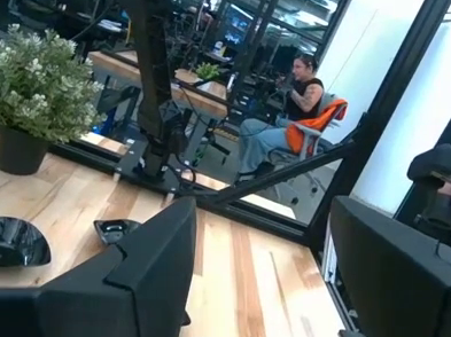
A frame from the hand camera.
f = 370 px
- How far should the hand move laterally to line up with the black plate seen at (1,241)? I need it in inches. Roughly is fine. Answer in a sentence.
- Lining my fingers up with the black plate seen at (1,241) takes a sideways move of 10 in to the left.
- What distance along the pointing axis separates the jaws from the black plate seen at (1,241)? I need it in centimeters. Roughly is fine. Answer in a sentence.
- In the gripper's forward direction, the gap from the tips to the black plate seen at (1,241) measures 25 cm.
